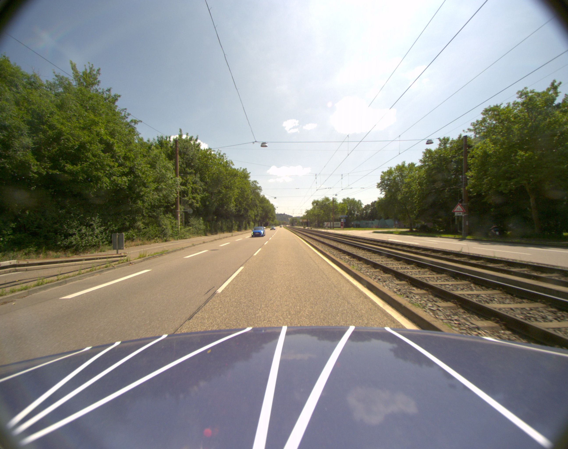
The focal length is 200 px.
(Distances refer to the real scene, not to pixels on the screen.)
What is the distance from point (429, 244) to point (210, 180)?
3013 centimetres

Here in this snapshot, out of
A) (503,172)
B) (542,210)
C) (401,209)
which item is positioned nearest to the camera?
(503,172)

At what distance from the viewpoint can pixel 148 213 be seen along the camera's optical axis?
58.7ft

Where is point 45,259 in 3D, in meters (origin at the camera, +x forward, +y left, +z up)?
(9.12, 10.95, -1.49)

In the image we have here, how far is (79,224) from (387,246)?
61.4 feet

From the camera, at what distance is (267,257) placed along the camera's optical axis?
10.3 m

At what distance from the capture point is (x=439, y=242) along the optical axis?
17.8 m

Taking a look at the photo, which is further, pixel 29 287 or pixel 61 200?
pixel 61 200

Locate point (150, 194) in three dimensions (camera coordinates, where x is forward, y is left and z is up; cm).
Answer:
(1445, 977, 235)

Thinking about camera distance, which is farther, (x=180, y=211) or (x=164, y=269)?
(x=180, y=211)

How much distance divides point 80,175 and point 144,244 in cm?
770

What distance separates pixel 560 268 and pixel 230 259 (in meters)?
13.0

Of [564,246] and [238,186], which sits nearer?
[564,246]

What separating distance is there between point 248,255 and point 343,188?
16307 mm

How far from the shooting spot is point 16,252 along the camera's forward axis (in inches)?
326

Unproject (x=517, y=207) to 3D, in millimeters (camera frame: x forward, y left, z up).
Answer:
(23739, -27709, 2302)

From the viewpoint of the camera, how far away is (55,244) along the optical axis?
9.81 meters

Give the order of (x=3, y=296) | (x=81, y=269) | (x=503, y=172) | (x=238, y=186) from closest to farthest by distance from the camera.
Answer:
(x=3, y=296) < (x=81, y=269) < (x=503, y=172) < (x=238, y=186)

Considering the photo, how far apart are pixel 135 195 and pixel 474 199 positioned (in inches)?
1506

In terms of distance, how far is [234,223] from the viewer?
155ft

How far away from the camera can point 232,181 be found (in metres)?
37.1

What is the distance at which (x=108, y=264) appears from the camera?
8377 millimetres

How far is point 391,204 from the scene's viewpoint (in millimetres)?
42709
